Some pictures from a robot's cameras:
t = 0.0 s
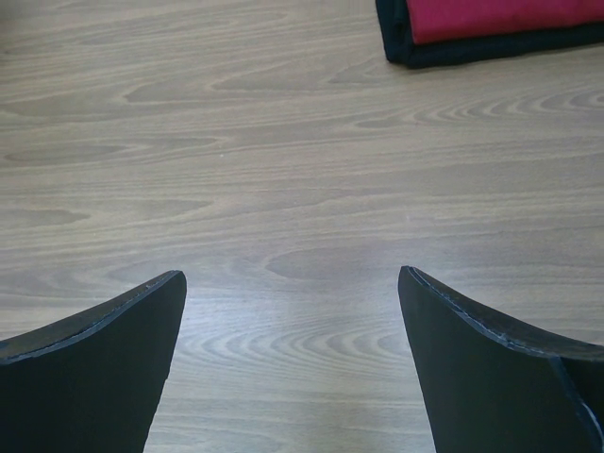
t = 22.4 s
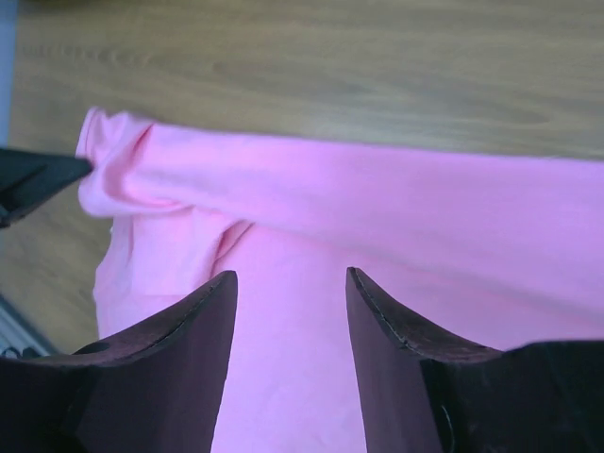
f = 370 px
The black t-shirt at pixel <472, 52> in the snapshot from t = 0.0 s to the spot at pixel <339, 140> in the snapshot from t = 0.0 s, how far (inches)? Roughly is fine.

around 6 in

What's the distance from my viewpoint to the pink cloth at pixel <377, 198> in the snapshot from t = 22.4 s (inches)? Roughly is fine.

around 10 in

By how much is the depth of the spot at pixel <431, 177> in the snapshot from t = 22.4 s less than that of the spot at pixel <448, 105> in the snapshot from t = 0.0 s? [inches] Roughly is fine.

5 in

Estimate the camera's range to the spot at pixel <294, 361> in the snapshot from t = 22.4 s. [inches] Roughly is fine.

around 12 in

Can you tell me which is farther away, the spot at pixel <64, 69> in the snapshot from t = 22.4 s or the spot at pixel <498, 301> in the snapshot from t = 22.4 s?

the spot at pixel <64, 69> in the snapshot from t = 22.4 s

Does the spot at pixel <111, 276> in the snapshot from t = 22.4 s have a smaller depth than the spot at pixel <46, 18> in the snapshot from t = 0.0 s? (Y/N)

Y

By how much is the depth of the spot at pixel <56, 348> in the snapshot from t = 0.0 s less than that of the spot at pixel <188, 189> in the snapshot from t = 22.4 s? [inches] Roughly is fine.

10 in

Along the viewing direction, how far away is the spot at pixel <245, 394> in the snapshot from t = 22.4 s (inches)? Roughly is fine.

around 13 in

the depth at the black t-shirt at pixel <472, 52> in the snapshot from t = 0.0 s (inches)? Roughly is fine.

around 14 in

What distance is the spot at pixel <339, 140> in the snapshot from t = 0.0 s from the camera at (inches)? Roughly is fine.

around 15 in

